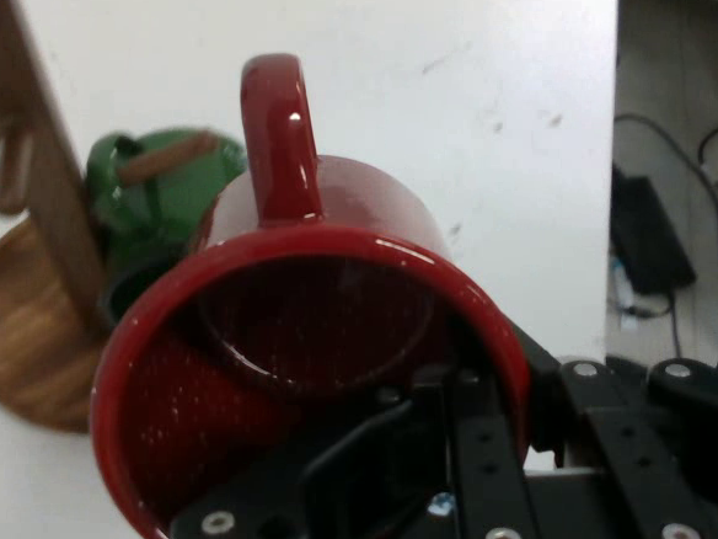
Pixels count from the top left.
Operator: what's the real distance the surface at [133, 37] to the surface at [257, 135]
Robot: 436 mm.
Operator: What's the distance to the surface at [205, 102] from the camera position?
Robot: 518 mm.
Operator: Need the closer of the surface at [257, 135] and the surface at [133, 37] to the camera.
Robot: The surface at [257, 135].
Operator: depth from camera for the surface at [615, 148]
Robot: 1291 mm.
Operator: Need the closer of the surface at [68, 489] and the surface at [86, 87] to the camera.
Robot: The surface at [68, 489].
